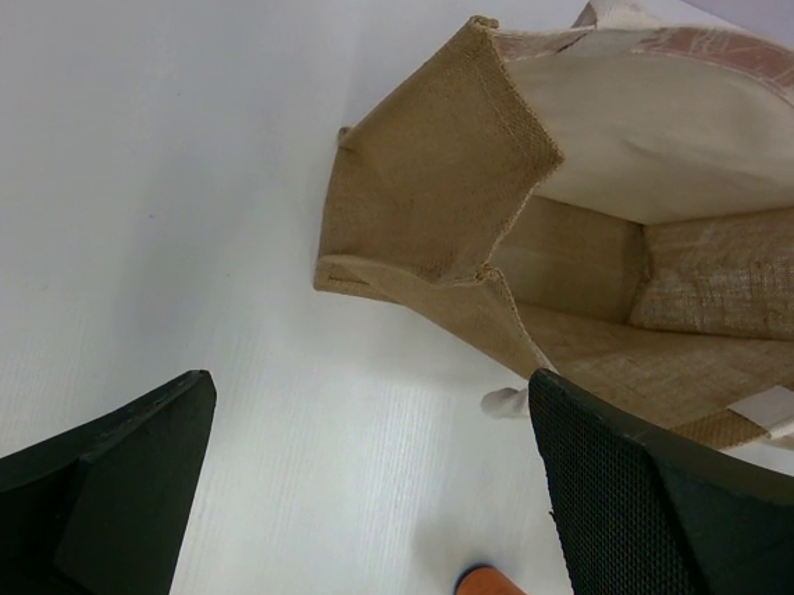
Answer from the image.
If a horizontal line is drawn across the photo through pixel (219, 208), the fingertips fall below it.
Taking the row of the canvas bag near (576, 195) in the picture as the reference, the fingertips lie below it.
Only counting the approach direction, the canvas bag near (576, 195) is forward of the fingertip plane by 33.4 cm.
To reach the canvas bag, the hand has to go right.
